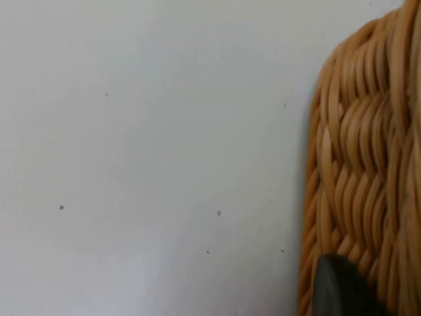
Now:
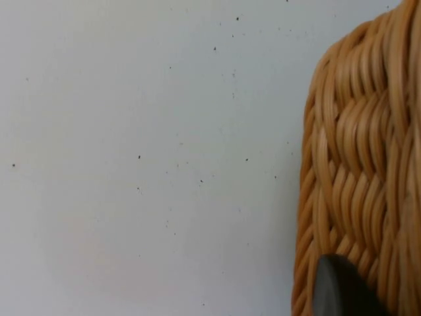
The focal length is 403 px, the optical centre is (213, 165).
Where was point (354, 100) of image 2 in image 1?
moved
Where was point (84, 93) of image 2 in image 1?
[169, 125]
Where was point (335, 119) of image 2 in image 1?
moved
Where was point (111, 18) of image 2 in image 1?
[222, 33]
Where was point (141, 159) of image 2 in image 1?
[217, 219]
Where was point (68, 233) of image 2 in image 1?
[109, 306]
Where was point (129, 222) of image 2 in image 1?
[186, 298]
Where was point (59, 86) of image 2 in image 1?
[141, 111]
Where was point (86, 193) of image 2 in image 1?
[142, 255]
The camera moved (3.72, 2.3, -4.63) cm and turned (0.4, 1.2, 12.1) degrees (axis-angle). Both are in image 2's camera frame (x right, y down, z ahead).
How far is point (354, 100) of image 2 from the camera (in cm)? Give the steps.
Match in image 1: it moved, so can't triangulate
Estimated depth ≈ 13.2 cm
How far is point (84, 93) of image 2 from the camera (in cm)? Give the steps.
Match in image 1: (169, 125)
Lens distortion: small
With the camera's turn undone = (169, 125) rotated by (-0.4, -1.2, -12.1) degrees = (153, 139)
Shift in x = 153 - 84 = 69 px
Pixels from centre = 153 - 213 = -60 px
Depth = (focal length * move right - pixels from centre * move ahead) / shift = (403 * 3.72 - (-60) * (-4.63)) / 69 = (1499.16 - 277.8) / 69 = 1221.36 / 69 = 17.7 cm
